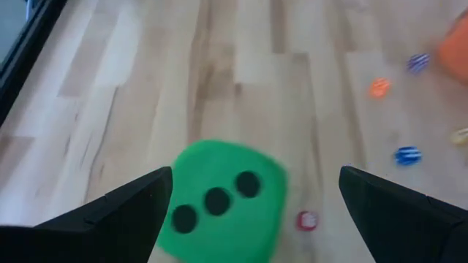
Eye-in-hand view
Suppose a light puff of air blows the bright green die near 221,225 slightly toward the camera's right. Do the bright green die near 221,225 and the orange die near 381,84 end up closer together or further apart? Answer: Closer together
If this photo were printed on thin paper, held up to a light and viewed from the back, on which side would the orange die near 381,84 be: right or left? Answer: Left
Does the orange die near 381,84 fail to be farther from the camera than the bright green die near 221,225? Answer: No
